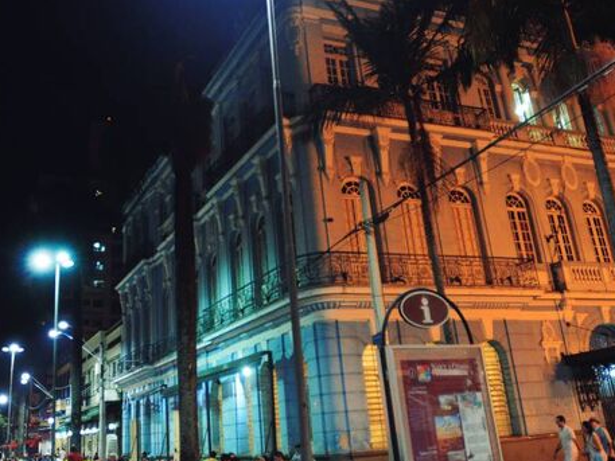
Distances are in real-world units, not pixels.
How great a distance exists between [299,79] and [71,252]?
1383 centimetres

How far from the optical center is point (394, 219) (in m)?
19.6

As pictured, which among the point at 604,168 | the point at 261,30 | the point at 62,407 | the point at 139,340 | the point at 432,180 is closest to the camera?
the point at 604,168

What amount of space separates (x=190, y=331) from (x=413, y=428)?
38.3ft

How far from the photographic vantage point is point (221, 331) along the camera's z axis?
2260cm

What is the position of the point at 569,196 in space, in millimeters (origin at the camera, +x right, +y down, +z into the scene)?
(9764, -1258, 22890)

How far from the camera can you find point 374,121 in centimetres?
2023

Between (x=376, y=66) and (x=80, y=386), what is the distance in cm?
1827

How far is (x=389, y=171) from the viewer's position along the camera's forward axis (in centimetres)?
2030

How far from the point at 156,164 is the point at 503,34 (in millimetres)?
23720

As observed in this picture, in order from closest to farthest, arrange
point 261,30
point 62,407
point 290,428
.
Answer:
point 290,428
point 261,30
point 62,407

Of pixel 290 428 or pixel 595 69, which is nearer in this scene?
pixel 595 69

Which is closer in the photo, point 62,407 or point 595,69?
point 595,69

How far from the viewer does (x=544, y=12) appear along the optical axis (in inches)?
483

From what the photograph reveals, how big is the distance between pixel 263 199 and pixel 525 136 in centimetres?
992

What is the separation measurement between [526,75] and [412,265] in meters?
10.8

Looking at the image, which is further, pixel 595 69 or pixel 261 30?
pixel 261 30

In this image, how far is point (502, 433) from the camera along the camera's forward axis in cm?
1871

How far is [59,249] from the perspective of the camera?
2548cm

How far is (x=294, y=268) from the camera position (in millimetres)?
8930

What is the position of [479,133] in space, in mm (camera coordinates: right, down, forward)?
(6027, -3399, 21511)

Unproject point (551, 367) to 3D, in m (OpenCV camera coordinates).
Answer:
(7.81, 4.40, 19.81)

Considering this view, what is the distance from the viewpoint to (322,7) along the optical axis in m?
21.5
